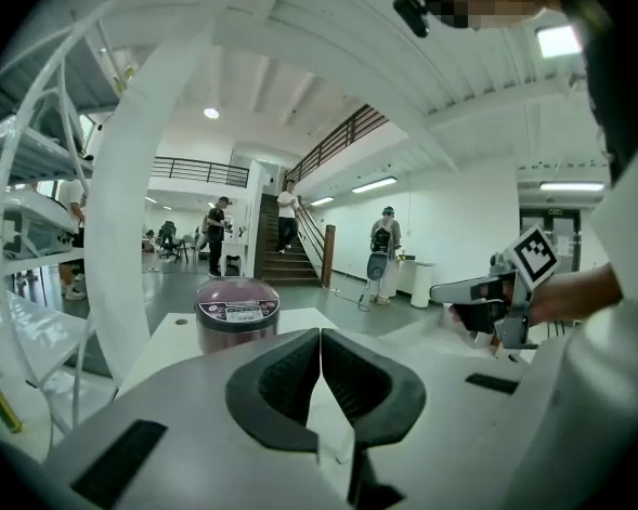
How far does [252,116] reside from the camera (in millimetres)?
5357

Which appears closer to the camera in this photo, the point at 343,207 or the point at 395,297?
the point at 395,297

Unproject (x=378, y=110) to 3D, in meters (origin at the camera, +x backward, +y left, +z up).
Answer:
(-1.349, -0.646, 1.550)

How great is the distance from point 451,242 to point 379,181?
1.747m

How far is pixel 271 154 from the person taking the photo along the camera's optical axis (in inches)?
254.50

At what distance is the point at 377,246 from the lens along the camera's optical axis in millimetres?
2688

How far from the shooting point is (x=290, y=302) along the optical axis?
91.97 inches

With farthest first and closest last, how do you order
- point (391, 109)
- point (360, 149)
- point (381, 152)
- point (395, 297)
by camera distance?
1. point (395, 297)
2. point (360, 149)
3. point (381, 152)
4. point (391, 109)

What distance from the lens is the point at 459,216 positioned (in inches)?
85.87

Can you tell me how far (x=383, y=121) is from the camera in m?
2.189

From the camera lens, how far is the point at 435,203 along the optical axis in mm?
2547

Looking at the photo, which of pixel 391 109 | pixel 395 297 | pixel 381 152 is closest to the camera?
pixel 391 109

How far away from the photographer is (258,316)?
0.374 metres

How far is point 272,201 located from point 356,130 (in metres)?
4.093

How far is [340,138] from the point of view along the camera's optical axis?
10.648 ft

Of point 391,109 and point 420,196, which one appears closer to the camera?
point 391,109

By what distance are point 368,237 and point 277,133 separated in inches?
242.31

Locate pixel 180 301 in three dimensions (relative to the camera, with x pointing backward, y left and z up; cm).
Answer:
(-180.9, 190.7, -65.5)

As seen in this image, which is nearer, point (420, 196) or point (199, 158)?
point (420, 196)

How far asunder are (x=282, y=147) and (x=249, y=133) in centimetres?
153.7

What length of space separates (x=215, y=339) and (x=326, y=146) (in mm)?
4673

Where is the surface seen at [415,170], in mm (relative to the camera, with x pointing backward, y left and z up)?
(-2868, -2002, 1743)

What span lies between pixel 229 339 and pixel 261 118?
831.7 cm
